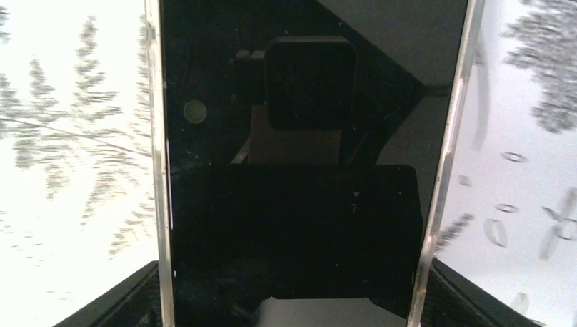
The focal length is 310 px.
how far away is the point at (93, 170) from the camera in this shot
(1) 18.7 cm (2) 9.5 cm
(2) 9.5 cm
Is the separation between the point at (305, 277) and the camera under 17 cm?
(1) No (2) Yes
(2) Yes
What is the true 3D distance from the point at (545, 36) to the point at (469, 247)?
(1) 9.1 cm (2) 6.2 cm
(2) 6.2 cm
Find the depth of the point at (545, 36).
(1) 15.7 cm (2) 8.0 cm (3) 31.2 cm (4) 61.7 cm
(2) 8.0 cm
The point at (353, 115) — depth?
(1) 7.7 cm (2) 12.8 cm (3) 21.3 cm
(1) 7.7 cm
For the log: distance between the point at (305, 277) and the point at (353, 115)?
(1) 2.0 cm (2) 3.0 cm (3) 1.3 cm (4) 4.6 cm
(4) 4.6 cm
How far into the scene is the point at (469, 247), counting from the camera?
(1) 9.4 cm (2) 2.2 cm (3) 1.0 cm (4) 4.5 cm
(1) 9.4 cm
